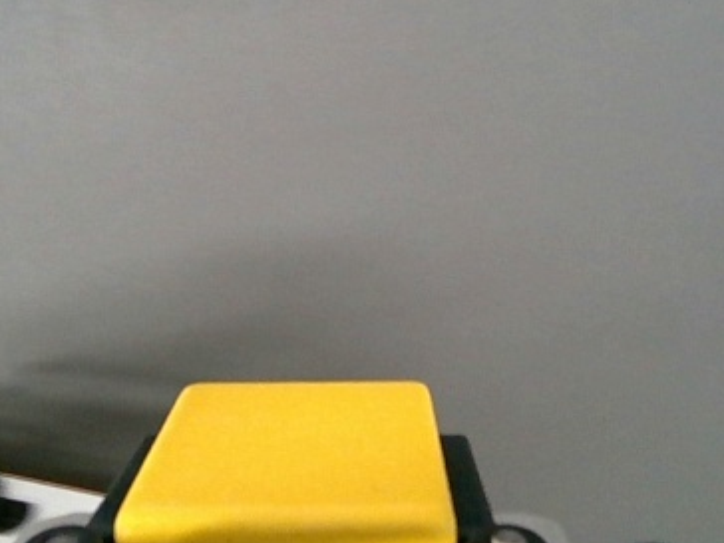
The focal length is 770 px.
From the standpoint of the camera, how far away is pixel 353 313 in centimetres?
57.5

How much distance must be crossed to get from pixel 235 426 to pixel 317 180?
0.41m

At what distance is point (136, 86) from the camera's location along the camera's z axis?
20.99 inches

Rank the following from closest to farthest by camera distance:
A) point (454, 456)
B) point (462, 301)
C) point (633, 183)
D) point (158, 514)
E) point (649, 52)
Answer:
point (158, 514) < point (454, 456) < point (649, 52) < point (633, 183) < point (462, 301)

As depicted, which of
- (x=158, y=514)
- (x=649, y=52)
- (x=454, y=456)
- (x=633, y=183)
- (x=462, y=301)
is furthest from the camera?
(x=462, y=301)

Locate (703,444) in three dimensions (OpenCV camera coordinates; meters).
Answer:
(0.249, 0.125, 0.578)

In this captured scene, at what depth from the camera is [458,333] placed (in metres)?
0.57

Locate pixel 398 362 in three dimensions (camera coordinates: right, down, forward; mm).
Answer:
(27, 67, 585)

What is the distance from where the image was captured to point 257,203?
554mm

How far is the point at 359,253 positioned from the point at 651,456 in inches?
10.43

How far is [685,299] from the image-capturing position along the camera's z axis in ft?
1.77

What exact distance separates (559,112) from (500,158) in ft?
0.16

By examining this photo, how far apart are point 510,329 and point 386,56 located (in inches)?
8.40

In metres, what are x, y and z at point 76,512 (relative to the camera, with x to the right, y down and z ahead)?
(-0.190, 0.160, 0.519)

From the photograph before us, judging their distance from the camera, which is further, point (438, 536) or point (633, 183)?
point (633, 183)

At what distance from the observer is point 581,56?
492 millimetres

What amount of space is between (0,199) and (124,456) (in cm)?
23.2

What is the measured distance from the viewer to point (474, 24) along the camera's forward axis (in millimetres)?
493

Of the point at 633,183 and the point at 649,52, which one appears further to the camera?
the point at 633,183

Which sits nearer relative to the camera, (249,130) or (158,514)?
(158,514)

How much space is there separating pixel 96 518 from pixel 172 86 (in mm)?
447

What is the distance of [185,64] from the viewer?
0.52 m

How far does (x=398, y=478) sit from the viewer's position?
12.5 centimetres
